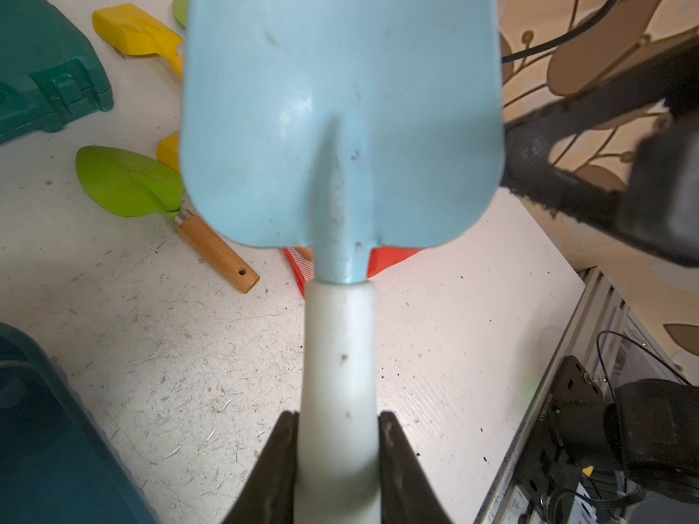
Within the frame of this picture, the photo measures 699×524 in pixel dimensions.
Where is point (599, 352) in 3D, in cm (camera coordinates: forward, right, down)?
(45.7, 37.7, 12.8)

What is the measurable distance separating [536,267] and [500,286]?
99mm

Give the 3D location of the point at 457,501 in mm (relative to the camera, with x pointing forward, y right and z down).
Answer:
(296, 107, 223)

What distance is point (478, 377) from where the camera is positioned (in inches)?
14.13

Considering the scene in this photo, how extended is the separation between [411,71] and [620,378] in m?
0.61

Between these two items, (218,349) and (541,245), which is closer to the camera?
(218,349)

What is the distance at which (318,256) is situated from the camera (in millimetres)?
75

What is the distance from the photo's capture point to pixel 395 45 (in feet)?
0.21

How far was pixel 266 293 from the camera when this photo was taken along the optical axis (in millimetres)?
286

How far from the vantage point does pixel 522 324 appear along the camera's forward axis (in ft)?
1.39

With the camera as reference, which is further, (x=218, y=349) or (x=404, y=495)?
(x=218, y=349)

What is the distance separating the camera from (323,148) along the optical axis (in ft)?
0.23

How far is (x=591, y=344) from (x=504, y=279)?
0.588ft

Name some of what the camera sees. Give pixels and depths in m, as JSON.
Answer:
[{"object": "light-blue blade", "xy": [341, 114], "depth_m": 0.068}]

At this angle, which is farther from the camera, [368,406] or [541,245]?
[541,245]

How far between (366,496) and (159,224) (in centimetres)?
28.6

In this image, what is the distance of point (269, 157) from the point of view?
0.229 feet

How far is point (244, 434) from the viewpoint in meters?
0.24
